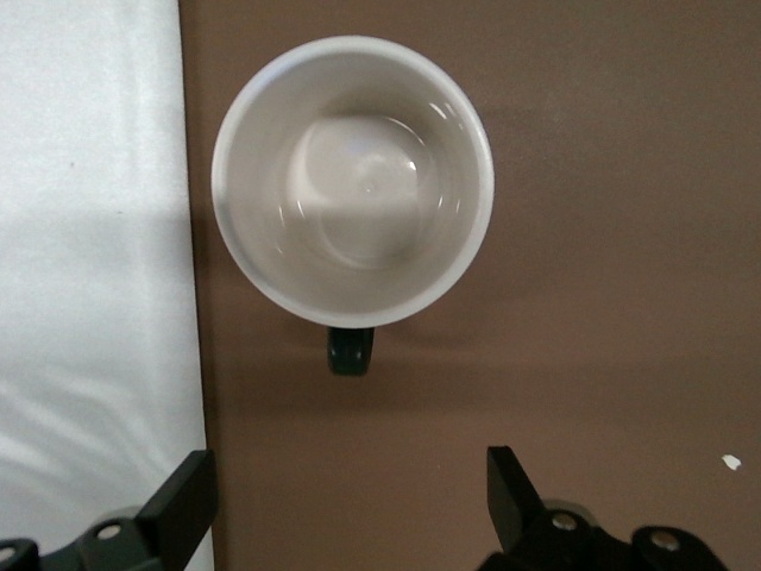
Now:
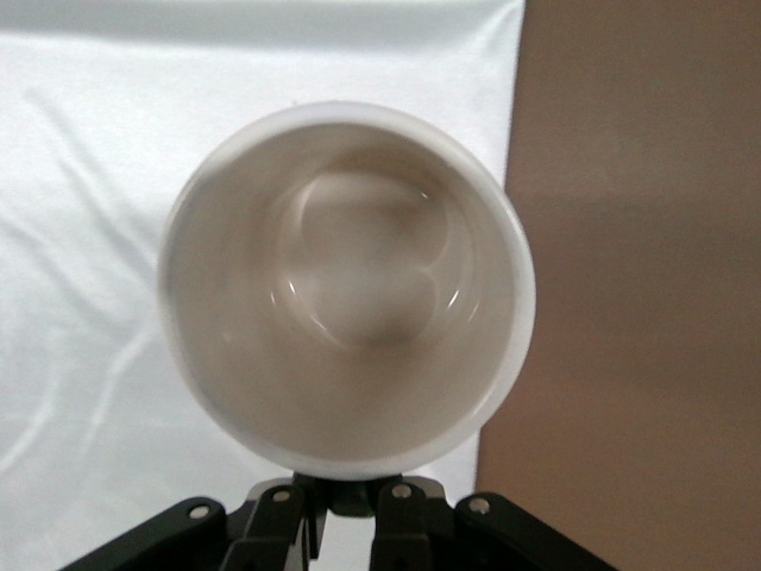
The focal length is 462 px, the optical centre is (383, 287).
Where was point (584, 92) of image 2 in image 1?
out of view
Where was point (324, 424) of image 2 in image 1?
moved
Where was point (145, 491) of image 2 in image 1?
out of view
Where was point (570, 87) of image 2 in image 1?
out of view
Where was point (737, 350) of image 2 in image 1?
[524, 241]
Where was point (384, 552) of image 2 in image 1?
on the gripper
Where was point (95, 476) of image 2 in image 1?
out of view
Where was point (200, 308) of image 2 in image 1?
moved
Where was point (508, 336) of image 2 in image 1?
moved
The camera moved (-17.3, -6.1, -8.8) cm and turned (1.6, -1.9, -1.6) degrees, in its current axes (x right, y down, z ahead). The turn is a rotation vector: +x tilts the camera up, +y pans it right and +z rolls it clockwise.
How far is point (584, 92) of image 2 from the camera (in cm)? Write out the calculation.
Match in image 1: out of view, so can't triangulate
Depth: about 30.5 cm
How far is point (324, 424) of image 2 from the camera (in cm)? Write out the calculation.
Match in image 1: it moved, so can't triangulate
Depth: about 14.1 cm
